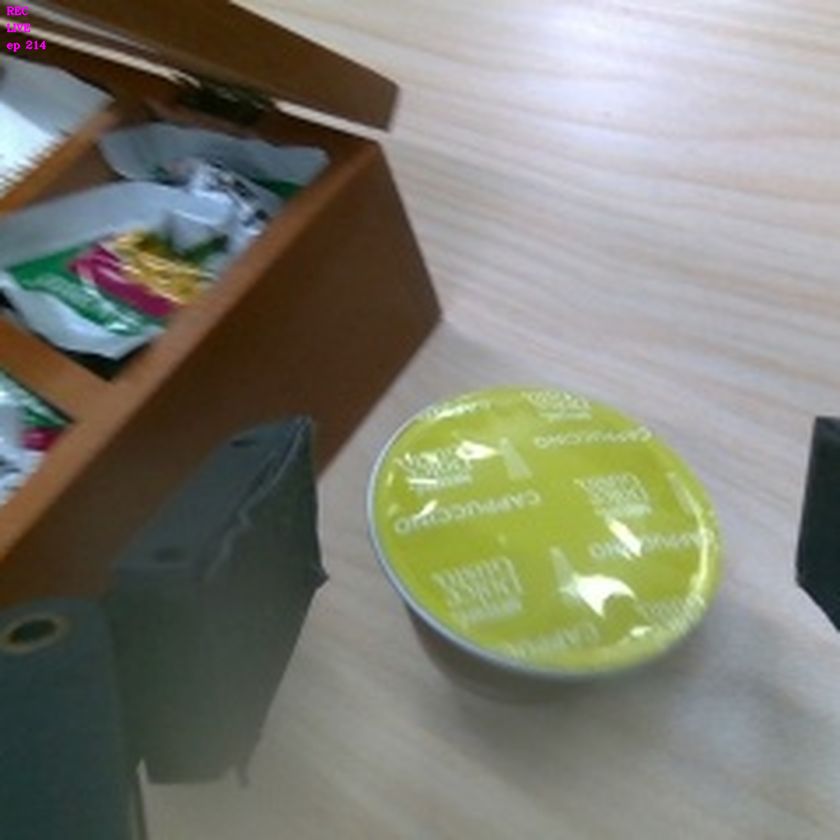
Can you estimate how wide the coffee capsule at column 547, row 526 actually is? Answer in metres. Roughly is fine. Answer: 0.05 meters
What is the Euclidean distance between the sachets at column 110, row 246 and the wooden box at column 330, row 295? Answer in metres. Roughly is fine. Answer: 0.04 meters
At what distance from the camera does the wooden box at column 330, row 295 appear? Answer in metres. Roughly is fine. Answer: 0.14 meters
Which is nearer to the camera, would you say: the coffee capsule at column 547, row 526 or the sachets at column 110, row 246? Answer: The coffee capsule
